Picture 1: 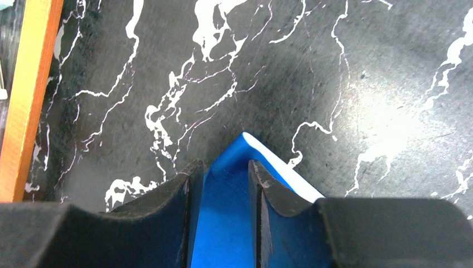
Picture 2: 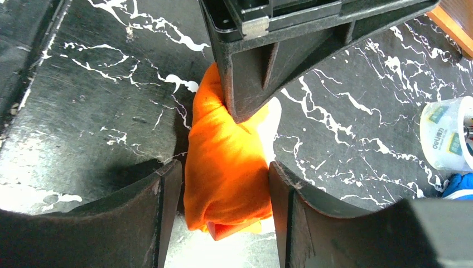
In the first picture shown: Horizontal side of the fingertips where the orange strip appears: left
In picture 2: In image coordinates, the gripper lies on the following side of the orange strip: left.
